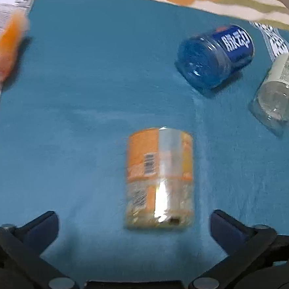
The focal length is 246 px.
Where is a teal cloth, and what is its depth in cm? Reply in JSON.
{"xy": [90, 94], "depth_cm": 26.0}
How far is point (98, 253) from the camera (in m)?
0.21
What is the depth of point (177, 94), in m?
0.28
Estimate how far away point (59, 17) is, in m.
0.29
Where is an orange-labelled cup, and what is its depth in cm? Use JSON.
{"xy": [160, 179], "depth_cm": 18.5}
